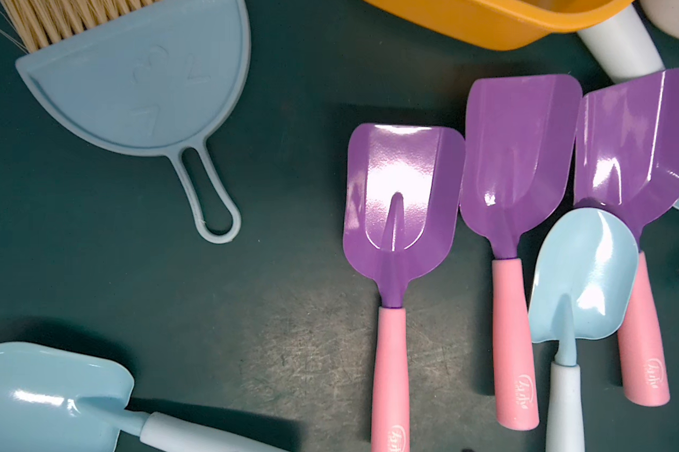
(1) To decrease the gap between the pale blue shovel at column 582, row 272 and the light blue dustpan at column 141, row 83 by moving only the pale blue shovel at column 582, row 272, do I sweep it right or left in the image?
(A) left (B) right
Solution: (A) left
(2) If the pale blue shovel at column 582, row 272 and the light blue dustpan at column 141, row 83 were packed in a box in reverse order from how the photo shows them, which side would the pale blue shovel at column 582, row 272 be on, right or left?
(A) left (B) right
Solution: (A) left
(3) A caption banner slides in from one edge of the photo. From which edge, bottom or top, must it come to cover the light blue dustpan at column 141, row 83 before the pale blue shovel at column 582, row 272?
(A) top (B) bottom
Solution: (A) top
